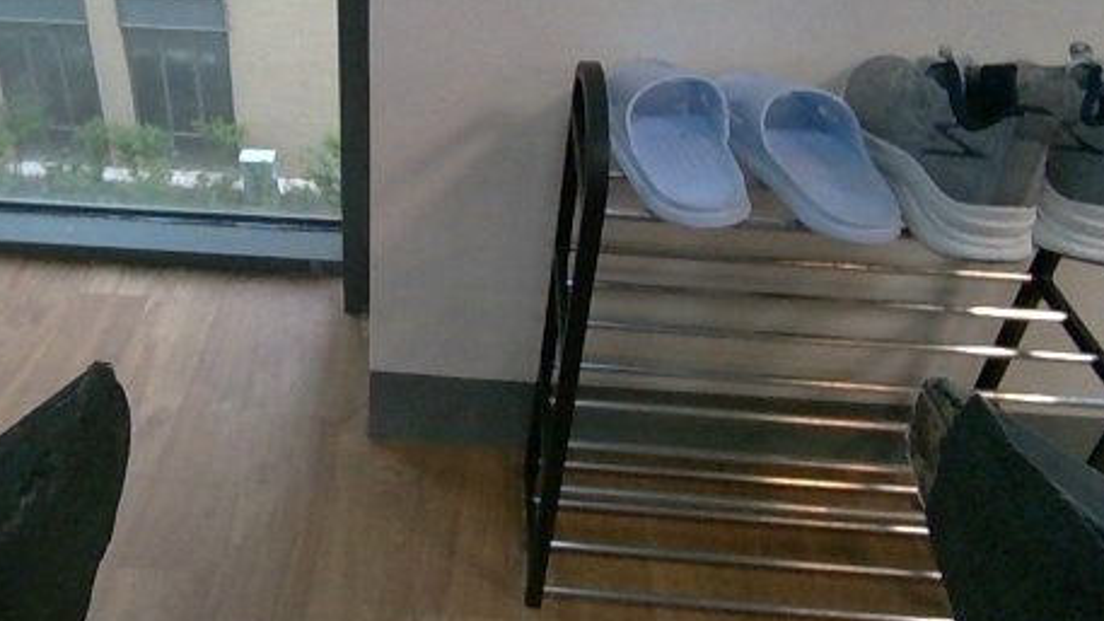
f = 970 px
[INFO] the grey sneaker seen at (948, 146) end-to-end length: 169 mm
[INFO] viewer distance to the grey sneaker seen at (948, 146): 732 mm
